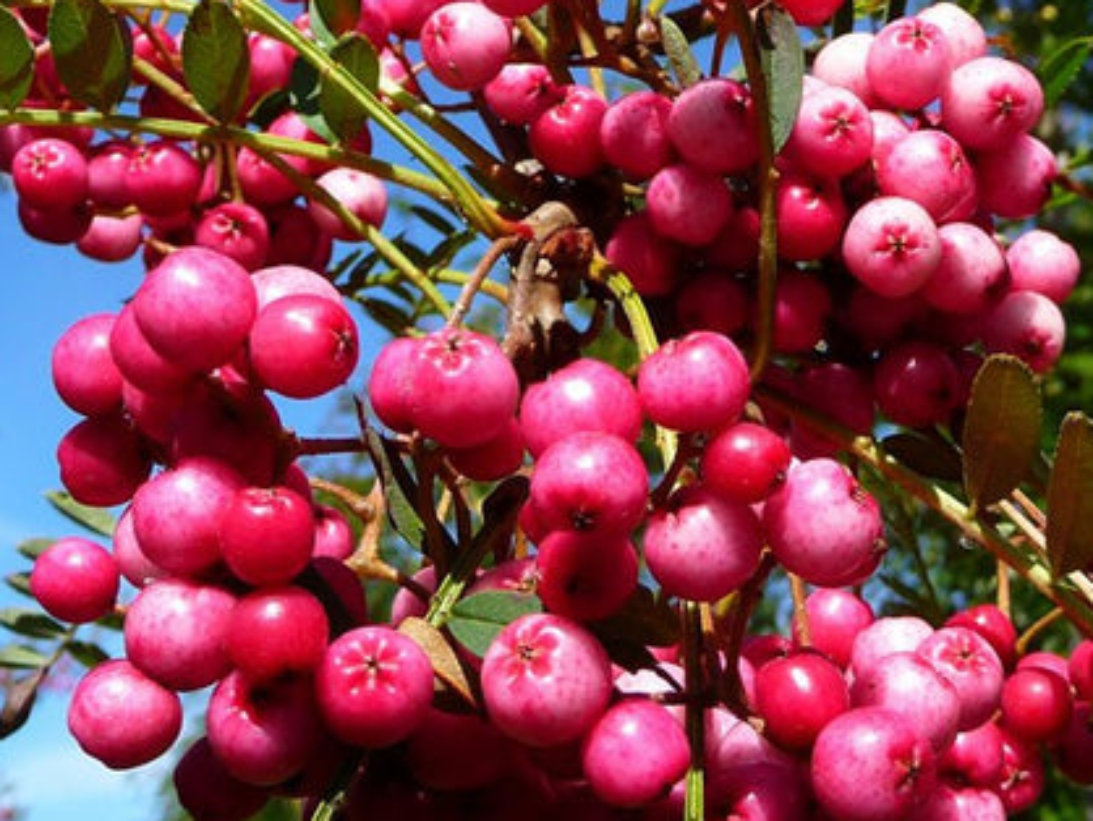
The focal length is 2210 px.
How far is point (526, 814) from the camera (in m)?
0.174
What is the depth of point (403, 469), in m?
0.172
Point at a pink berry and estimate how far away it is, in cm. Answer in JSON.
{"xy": [545, 681], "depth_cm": 16.0}
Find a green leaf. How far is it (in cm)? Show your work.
Pixel: (1078, 495)
Endpoints: (1065, 573), (1086, 417)
Span in pixels = √((1086 - 1065)² + (573 - 417)²) = 157 px
True span ≈ 1.2 cm
Distance = focal length · true span / span in pixels = 2210 · 1.2 / 157 = 16.9 cm
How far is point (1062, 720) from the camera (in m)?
0.201
